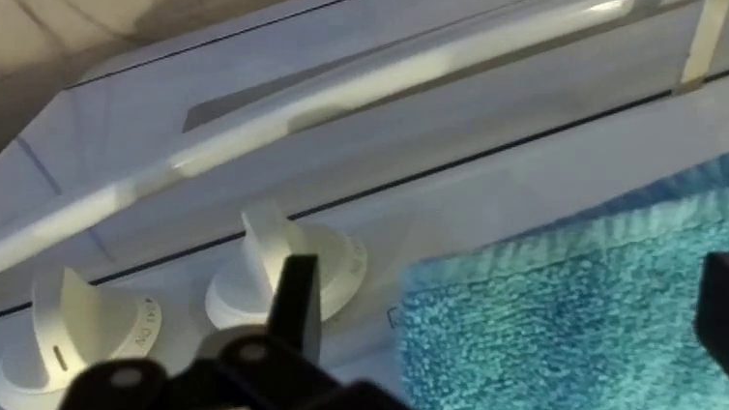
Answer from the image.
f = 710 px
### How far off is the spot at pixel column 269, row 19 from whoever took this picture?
85 cm

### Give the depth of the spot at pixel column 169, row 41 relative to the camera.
98 cm

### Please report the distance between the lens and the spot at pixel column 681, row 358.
18 cm

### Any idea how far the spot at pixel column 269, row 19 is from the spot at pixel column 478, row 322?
73 cm

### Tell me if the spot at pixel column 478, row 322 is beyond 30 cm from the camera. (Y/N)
N

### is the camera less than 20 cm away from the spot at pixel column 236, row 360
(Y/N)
Y

